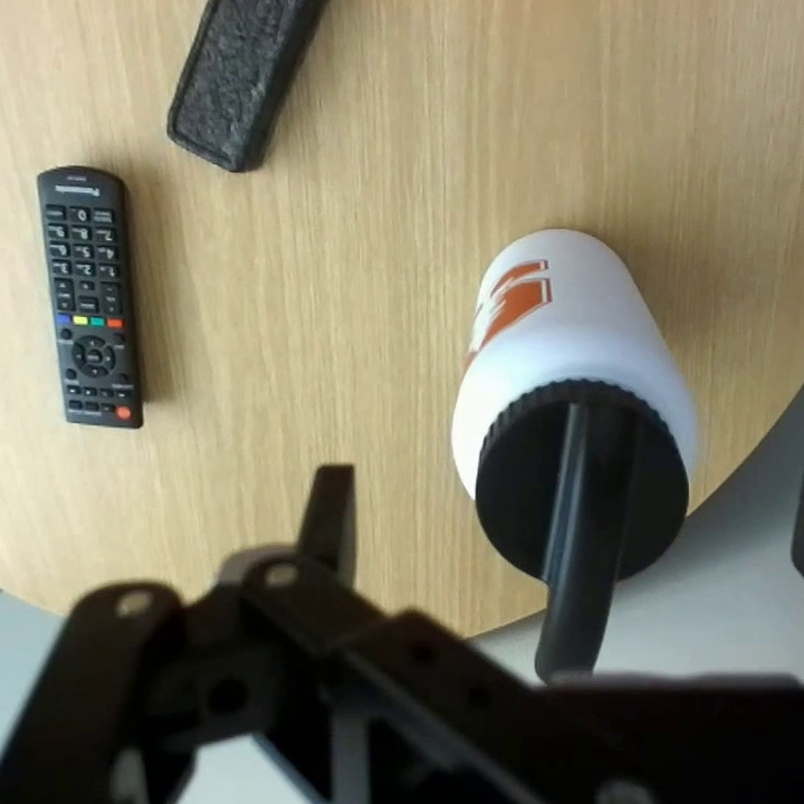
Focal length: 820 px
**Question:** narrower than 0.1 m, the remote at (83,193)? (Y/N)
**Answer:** Y.

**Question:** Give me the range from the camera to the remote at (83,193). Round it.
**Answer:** 46 cm.

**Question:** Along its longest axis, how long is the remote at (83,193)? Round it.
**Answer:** 15 cm.

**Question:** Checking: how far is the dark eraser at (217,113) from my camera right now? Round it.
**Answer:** 43 cm.

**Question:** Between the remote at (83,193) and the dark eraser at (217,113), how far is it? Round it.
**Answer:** 9 cm.

